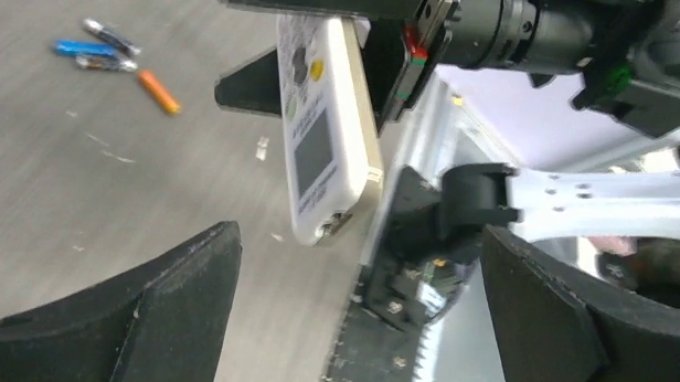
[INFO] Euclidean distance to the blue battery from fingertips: 33.5 centimetres
